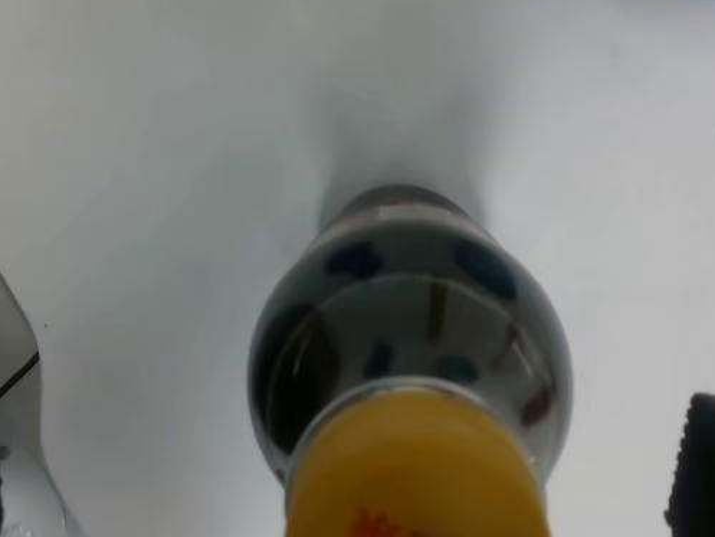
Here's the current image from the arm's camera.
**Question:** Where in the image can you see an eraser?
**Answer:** No eraser in view, so I can't say.

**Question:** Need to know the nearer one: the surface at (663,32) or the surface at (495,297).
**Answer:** the surface at (495,297)

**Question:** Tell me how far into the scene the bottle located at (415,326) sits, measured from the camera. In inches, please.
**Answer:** 5.7 in

